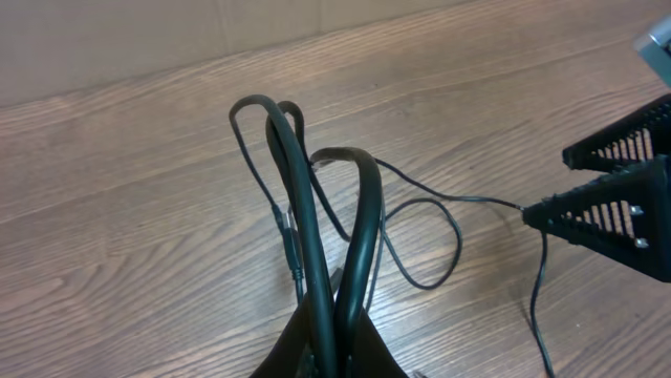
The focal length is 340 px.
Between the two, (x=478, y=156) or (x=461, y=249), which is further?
(x=478, y=156)

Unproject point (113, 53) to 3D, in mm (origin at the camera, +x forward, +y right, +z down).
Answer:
(440, -290, -178)

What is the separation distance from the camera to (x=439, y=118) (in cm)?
49.4

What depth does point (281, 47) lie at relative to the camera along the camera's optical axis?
525mm

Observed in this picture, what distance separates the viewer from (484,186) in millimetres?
453

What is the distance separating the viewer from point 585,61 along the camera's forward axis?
1.865 ft

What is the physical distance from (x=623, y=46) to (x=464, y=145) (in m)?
0.39

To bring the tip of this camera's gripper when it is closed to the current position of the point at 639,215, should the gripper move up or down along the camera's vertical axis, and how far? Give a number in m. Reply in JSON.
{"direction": "up", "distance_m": 0.020}

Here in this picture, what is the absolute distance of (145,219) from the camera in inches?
15.67

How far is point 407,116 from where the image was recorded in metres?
0.49

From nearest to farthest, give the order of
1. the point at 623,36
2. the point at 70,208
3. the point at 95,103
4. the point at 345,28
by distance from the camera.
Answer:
the point at 70,208 → the point at 95,103 → the point at 345,28 → the point at 623,36

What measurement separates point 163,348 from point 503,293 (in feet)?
1.24

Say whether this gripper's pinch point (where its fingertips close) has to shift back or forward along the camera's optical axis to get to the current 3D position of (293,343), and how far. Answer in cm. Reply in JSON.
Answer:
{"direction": "back", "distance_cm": 3.1}

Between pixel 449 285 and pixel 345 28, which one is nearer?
pixel 449 285

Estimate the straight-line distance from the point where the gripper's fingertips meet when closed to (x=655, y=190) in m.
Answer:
0.18

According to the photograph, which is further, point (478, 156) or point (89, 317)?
point (478, 156)

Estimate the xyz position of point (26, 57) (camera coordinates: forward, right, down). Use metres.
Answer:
(0.405, -0.372, -0.159)

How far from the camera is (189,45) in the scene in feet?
1.55

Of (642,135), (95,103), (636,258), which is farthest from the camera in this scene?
(95,103)

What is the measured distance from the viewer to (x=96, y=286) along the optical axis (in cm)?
36.4

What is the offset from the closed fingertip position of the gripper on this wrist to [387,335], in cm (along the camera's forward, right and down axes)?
(27.2, 5.6, 12.4)

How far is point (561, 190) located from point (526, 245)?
103 mm

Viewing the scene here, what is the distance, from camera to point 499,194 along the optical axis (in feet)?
1.48

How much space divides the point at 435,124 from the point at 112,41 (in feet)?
1.45

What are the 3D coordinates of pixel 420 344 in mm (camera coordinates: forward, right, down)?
(366, 91, 167)

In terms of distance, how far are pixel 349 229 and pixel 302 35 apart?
0.32m
